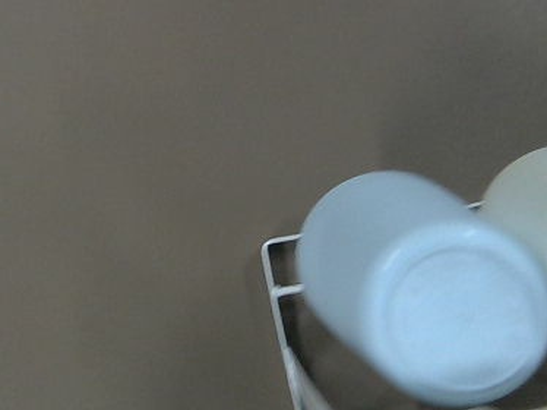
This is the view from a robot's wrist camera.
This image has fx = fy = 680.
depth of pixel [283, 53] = 351 millimeters.
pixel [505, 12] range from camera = 358 millimeters.
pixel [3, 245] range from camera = 345 millimeters.
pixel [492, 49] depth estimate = 357 millimeters.
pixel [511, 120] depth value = 358 millimeters.
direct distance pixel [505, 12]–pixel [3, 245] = 286 millimeters.
